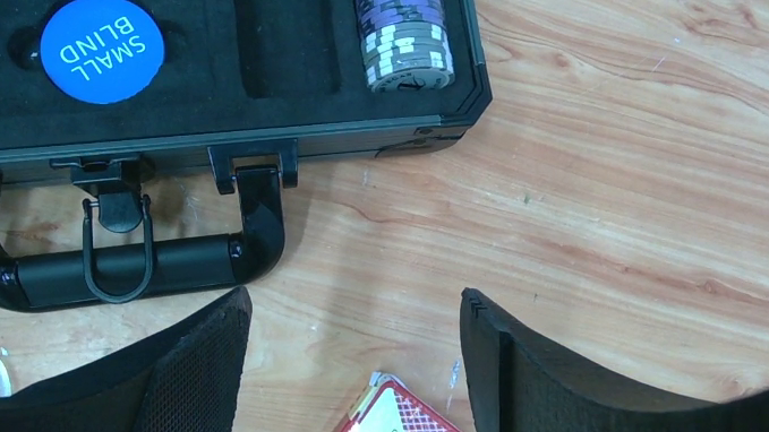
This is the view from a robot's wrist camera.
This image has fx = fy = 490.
**Question:** will need to grip the blue disc at (102, 39), how wide is it
**Answer:** 0.049 meters

**Question:** Report the point-to-point distance between the case at (258, 101) and the blue disc at (102, 39).
**Answer:** 0.076 meters

